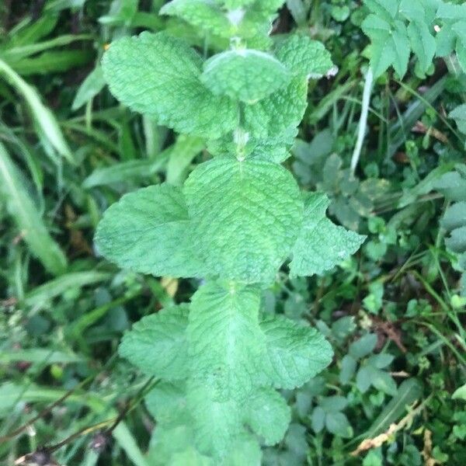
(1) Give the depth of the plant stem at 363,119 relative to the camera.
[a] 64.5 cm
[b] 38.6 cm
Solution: [b] 38.6 cm
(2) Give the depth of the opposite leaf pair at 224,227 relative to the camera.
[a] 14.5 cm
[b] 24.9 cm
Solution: [b] 24.9 cm
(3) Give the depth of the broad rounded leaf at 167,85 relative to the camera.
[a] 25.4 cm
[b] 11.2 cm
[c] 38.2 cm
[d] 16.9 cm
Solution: [a] 25.4 cm
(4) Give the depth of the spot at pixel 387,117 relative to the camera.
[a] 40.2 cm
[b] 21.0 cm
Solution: [a] 40.2 cm
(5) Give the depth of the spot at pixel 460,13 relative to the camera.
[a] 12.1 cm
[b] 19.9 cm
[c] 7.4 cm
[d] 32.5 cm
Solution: [d] 32.5 cm
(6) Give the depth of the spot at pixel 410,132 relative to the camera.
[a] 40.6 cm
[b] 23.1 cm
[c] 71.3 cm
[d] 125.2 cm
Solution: [a] 40.6 cm
